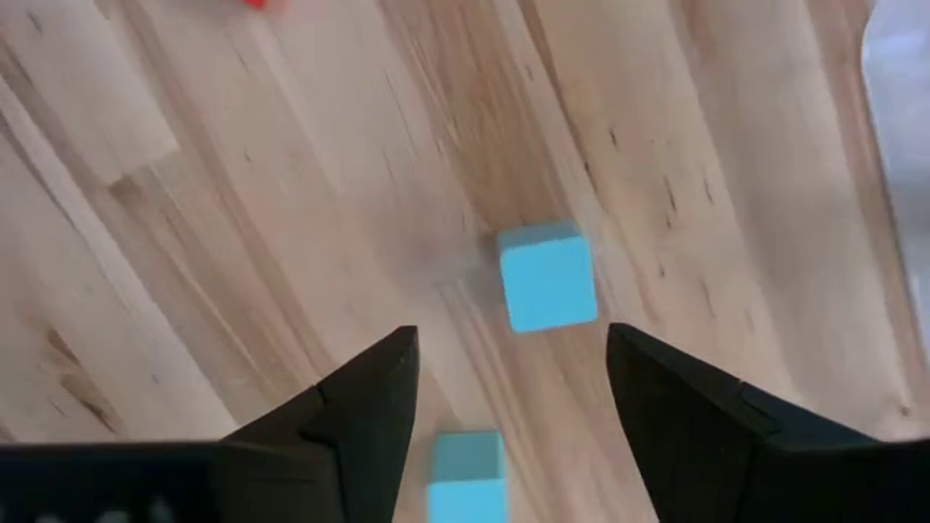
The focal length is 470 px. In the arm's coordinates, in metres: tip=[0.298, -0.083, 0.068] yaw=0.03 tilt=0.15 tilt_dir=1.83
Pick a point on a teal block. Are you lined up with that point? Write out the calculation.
Teal block: at (544, 252)
Spot straight below the gripper: (511, 290)
Offset right in the image ≈ 0.010 m
Offset up in the image ≈ 0.013 m
Image right, in the arm's axes = (cos(yaw), sin(yaw)) = (cos(0.03), sin(0.03)) = (1.000, 0.030)
Image up, in the arm's axes = (-sin(yaw), cos(yaw)) = (-0.030, 1.000)
Move = offset right · image right + offset up · image up = 0.010 · (1.000, 0.030) + 0.013 · (-0.030, 1.000) = (0.010, 0.013) m
New position = tip + move = (0.298, -0.083) + (0.010, 0.013) = (0.308, -0.070) m
Distance to move = √(0.010² + 0.013²) = 0.016 m
Lined up (within 0.02 m)? 0.016 < 0.02, so yes
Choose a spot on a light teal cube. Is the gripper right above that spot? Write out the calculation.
Light teal cube: at (467, 496)
Spot straight below the gripper: (511, 290)
Offset right in the image ≈ -0.014 m
Offset up in the image ≈ -0.082 m
Image right, in the arm's axes = (cos(yaw), sin(yaw)) = (cos(0.03), sin(0.03)) = (1.000, 0.030)
Image up, in the arm's axes = (-sin(yaw), cos(yaw)) = (-0.030, 1.000)
Move = offset right · image right + offset up · image up = -0.014 · (1.000, 0.030) + (-0.082) · (-0.030, 1.000) = (-0.012, -0.082) m
New position = tip + move = (0.298, -0.083) + (-0.012, -0.082) = (0.286, -0.165) m
Distance to move = √((-0.012)² + (-0.082)²) = 0.083 m
Lined up (within 0.02 m)? 0.083 ≥ 0.02, so no
